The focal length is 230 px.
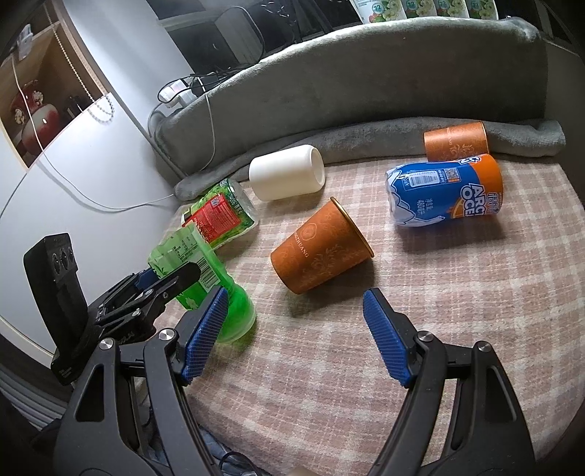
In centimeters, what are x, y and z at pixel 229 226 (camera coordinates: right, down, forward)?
(-8.7, -0.6, 29.9)

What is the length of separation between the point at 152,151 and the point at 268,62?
0.425 meters

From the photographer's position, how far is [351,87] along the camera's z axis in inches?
11.01

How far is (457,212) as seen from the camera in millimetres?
177

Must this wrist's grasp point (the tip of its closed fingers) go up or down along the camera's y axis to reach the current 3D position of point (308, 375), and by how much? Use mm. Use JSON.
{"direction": "down", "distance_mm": 94}

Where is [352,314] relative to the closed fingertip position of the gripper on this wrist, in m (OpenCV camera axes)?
(0.054, 0.041, 0.067)

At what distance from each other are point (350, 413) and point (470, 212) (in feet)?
0.702

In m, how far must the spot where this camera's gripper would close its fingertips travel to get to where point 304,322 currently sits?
0.099

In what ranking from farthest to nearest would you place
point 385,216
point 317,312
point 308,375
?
point 385,216 → point 317,312 → point 308,375

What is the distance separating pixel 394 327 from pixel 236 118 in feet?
1.395

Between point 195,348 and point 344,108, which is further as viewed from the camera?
point 344,108

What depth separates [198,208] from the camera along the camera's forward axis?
30.0cm

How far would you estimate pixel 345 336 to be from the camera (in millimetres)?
185

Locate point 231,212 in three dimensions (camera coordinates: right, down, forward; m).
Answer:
(-0.082, -0.025, 0.289)

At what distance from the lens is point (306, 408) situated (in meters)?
0.153

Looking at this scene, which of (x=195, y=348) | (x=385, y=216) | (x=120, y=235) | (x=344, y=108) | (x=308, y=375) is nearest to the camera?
(x=195, y=348)

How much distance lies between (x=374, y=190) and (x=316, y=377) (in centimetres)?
23.4

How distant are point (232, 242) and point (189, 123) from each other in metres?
0.294

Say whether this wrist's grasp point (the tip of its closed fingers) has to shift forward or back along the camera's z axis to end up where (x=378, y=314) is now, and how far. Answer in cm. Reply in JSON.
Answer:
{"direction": "back", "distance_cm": 3.5}

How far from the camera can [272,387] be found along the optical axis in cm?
17.8

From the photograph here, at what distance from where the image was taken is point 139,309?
0.121 metres

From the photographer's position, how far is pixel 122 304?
17.0cm

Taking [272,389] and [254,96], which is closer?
[272,389]

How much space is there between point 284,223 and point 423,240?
0.619 feet

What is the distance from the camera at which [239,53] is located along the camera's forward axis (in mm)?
825

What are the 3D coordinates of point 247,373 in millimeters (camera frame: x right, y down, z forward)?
(-48, 147, 197)

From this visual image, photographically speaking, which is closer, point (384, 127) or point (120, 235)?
point (384, 127)
